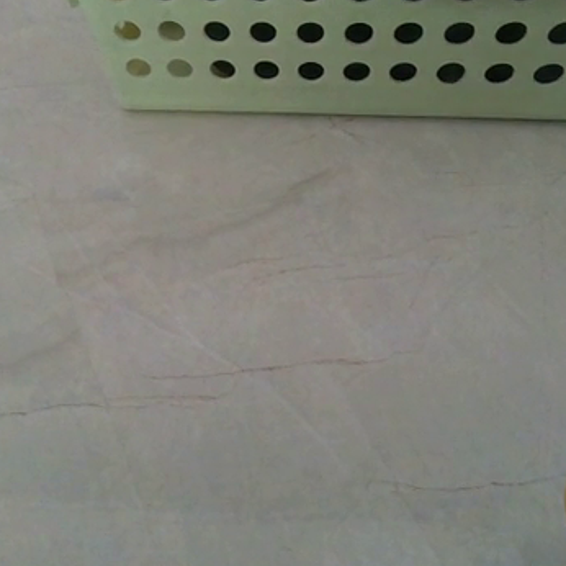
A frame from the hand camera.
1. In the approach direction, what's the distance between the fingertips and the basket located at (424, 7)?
12.4cm.
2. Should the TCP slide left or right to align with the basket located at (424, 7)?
That's right.
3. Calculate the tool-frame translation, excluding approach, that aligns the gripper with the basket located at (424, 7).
Move the gripper 5.1cm right and 5.0cm up.
